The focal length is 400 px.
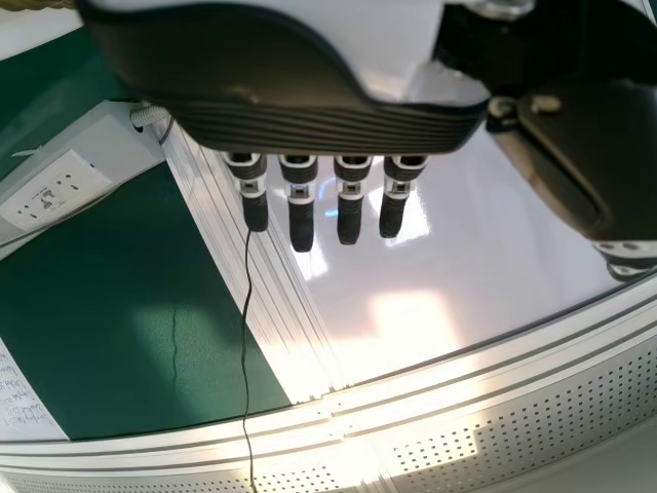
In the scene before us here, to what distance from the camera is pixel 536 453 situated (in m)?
0.544

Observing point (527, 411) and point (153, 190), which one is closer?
point (153, 190)

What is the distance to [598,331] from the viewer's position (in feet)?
1.516

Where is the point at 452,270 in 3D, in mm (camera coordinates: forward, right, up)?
(449, 129, -40)

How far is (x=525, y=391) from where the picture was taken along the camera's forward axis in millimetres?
498

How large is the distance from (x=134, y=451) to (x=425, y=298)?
570mm

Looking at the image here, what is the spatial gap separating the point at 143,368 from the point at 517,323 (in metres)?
0.518

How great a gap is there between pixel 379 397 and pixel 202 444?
0.977 ft

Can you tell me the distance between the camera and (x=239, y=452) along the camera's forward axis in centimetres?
56.2

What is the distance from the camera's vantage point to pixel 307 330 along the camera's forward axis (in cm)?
48.5

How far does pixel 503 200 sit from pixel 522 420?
0.339 m

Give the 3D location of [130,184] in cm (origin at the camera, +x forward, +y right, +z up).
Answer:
(43.1, -24.3, 6.0)

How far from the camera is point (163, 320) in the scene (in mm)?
492

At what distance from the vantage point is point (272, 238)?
447 mm

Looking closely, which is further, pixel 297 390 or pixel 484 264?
pixel 297 390

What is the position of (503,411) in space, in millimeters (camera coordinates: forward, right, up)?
(512, 234, -251)

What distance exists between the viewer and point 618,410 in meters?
0.510

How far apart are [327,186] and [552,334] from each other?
342 mm

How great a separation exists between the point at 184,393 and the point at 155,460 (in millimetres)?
197

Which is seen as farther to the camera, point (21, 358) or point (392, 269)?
point (21, 358)

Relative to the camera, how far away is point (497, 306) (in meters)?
0.463
